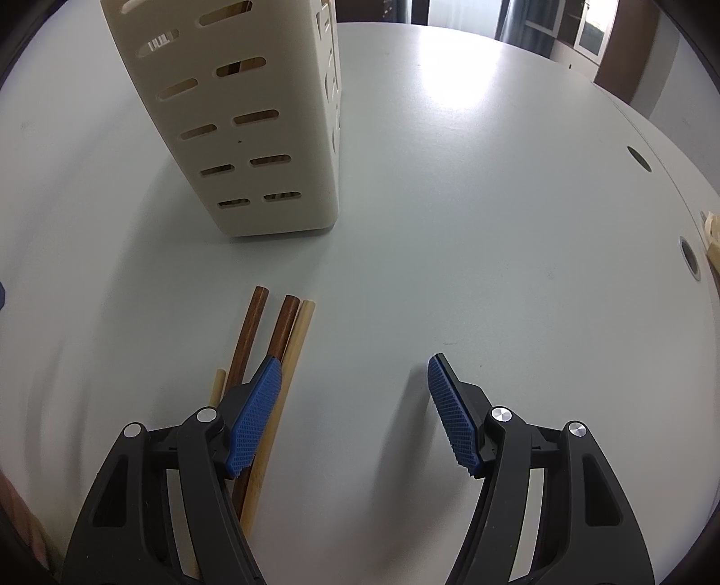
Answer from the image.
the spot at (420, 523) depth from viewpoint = 3.8 in
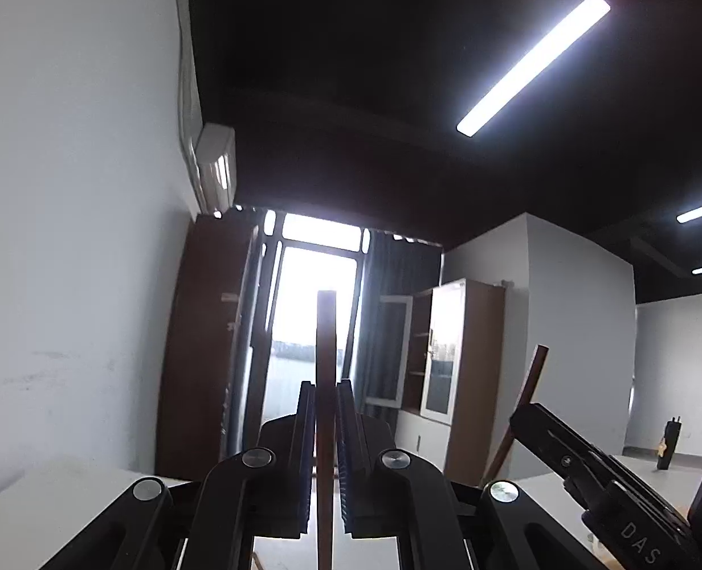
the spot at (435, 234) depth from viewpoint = 137.0 in
